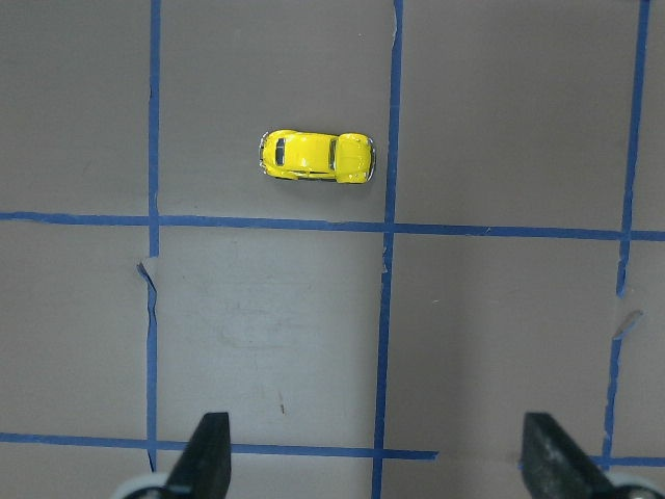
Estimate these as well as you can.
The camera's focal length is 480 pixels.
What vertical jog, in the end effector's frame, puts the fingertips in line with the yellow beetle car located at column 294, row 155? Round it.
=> up: 5 in
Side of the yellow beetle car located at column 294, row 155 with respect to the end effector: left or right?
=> left
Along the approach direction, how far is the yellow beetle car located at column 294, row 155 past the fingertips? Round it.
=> 12 in
